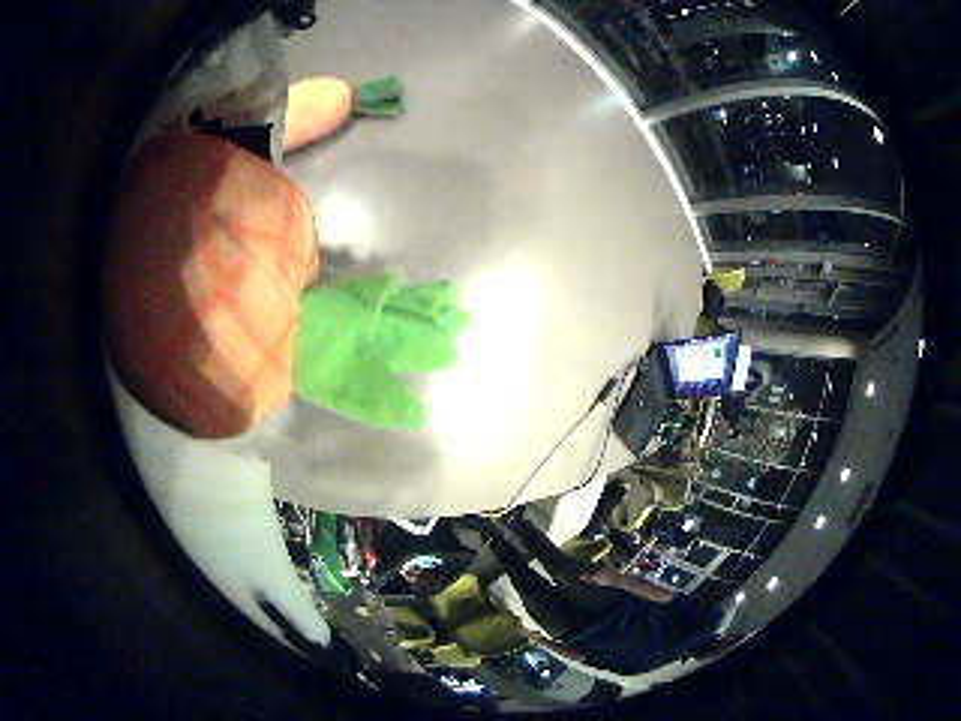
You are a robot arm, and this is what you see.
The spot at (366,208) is 0 mm above the work surface.
